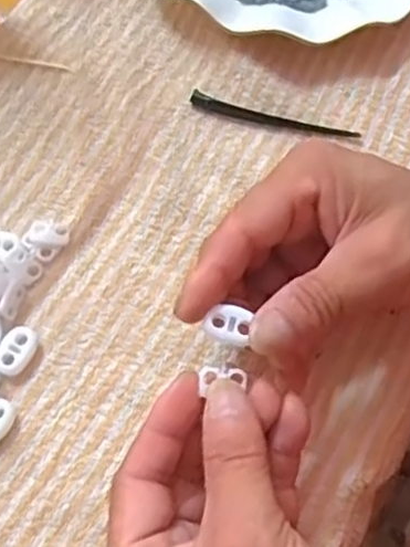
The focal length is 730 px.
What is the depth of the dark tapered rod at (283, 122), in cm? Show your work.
Edges: (191, 91), (360, 137)
Real size ≈ 9.3 cm
Apparent size = sqrt((360 - 191)^2 + (137 - 91)^2) = 175 px
Distance = focal length * real size / apparent size = 730 * 9.3 / 175 = 38.8 cm
